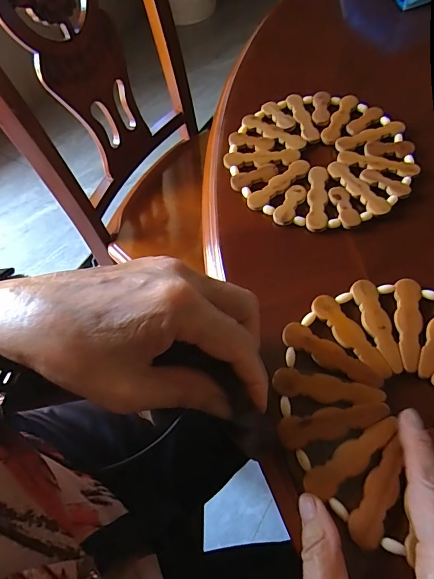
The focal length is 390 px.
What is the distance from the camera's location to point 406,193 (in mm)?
326

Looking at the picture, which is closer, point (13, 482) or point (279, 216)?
point (13, 482)

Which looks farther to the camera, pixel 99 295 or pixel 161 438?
pixel 161 438

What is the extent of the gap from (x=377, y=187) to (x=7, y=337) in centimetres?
29.4

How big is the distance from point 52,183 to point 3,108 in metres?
0.140

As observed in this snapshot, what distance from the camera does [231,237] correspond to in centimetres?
32.9

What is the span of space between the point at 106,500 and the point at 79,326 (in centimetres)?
22.9

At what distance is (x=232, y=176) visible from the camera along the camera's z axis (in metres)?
0.349

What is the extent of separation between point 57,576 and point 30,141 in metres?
0.537

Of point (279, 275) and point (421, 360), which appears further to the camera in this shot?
point (279, 275)

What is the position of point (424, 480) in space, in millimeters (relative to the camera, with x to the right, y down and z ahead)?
(103, 95, 196)

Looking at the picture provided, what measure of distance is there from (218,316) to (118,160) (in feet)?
1.993

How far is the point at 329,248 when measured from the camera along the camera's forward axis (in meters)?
0.307

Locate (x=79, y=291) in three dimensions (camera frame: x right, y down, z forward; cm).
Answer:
(-6.9, 0.1, 19.9)

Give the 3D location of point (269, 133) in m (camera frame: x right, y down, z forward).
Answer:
(0.049, -0.146, 0.370)

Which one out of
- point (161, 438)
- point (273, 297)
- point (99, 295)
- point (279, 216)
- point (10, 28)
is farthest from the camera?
point (10, 28)

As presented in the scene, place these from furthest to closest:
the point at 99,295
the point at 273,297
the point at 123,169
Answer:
the point at 123,169 → the point at 273,297 → the point at 99,295

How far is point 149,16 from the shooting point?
730 millimetres

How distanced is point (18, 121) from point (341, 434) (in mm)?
541

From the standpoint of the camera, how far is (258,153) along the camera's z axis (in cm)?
35.8

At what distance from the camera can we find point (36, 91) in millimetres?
1539

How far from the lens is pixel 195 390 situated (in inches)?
8.34

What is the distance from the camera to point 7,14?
1.723 feet
